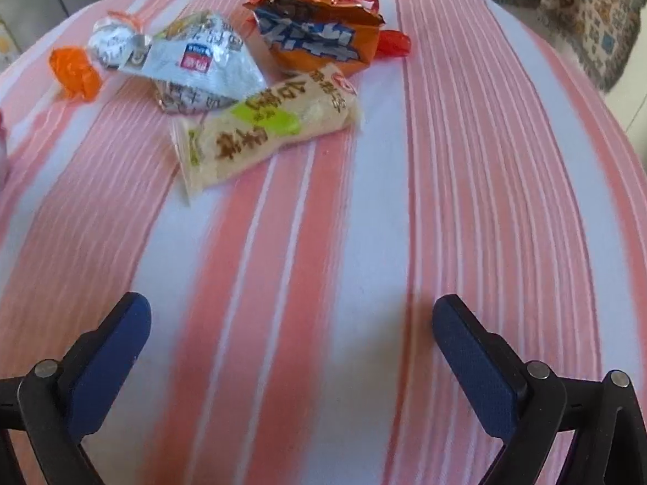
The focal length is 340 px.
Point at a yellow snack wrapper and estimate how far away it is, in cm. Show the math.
Position in the image: (302, 108)
Edges: (179, 159), (351, 85)
Apparent span = √((351 − 179)² + (159 − 85)²) = 187 px
Actual span ≈ 8.6 cm
Distance = focal length × actual span / apparent span = 340 × 8.6 / 187 = 15.6 cm
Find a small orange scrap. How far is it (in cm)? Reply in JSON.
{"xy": [70, 63], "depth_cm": 19.6}
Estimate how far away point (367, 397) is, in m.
0.098
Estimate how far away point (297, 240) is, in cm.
13.5
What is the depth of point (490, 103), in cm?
16.2
